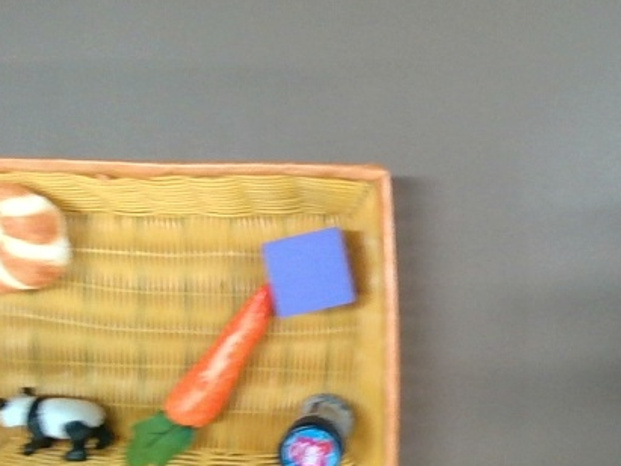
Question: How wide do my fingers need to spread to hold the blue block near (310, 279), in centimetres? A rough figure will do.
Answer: Measured across, the blue block near (310, 279) comes to 6 centimetres.

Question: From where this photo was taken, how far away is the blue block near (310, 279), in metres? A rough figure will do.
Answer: The blue block near (310, 279) sits 0.45 metres from the camera.

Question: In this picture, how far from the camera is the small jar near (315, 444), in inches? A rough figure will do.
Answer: The depth of the small jar near (315, 444) is 17 inches.

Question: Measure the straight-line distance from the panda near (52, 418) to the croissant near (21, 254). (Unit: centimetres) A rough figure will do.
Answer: The straight-line distance between the panda near (52, 418) and the croissant near (21, 254) is 14 centimetres.

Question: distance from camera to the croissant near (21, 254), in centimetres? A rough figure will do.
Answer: The distance from the camera to the croissant near (21, 254) is 47 centimetres.

